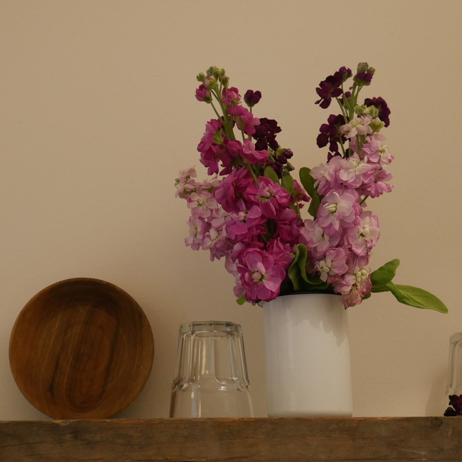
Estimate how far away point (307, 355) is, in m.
0.723
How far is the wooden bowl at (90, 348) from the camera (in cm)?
85.4
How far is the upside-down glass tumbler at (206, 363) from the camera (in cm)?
78.6
